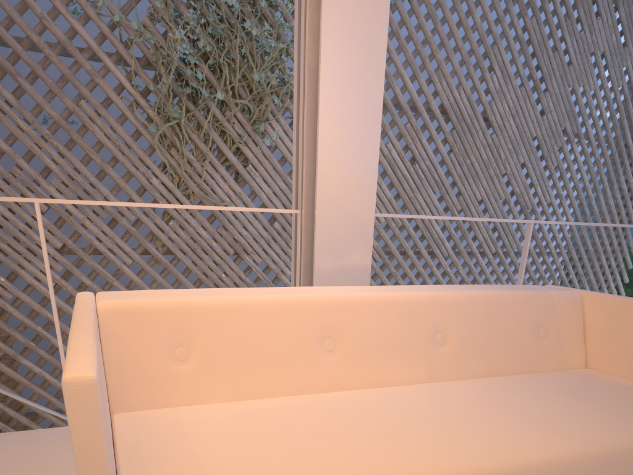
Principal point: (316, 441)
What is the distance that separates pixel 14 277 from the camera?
89.4 inches

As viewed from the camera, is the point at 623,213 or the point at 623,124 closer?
the point at 623,124

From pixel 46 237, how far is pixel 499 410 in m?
2.24

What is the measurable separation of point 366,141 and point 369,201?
0.12 metres

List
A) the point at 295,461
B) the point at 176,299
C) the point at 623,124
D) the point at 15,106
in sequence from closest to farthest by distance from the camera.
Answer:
the point at 295,461 → the point at 176,299 → the point at 15,106 → the point at 623,124

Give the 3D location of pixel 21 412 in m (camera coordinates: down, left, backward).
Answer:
(-0.15, 1.44, -2.48)

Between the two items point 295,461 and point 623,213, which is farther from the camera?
point 623,213

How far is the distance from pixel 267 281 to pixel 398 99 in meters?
1.22

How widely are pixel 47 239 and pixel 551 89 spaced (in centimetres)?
313

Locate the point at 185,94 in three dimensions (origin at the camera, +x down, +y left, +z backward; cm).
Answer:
(-153, 58, -224)

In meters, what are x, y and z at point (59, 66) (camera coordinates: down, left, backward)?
(-1.50, 1.03, -2.04)

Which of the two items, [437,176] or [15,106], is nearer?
[15,106]

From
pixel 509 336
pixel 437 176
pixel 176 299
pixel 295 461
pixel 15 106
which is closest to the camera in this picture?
pixel 295 461

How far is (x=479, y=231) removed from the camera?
11.0 feet

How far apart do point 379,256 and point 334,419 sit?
2645mm

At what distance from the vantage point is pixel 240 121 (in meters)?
2.43

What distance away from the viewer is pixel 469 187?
3180 mm

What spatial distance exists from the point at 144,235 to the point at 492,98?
8.07 ft

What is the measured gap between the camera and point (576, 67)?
323 centimetres

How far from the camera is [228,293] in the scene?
81 centimetres

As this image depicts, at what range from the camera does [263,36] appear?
2.34 meters

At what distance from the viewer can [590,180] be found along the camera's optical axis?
3741 mm

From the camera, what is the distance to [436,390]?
840mm
